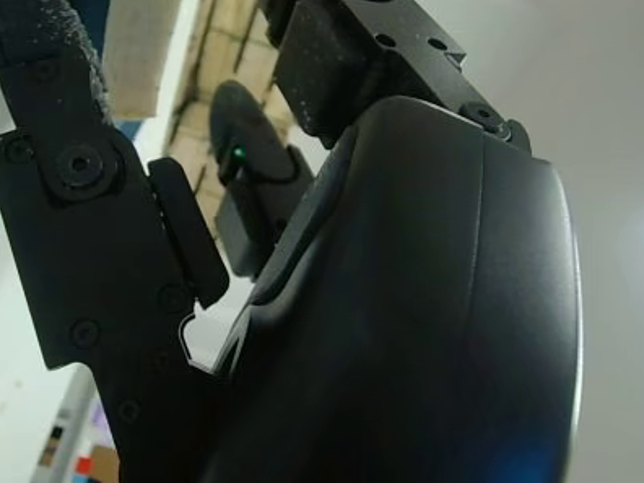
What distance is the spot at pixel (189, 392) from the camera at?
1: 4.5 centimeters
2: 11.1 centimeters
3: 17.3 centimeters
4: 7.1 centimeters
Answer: 4
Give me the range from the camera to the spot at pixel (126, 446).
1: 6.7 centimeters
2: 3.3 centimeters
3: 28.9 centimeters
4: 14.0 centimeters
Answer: 1
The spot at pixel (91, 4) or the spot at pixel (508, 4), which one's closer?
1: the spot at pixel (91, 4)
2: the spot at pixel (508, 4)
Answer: 1
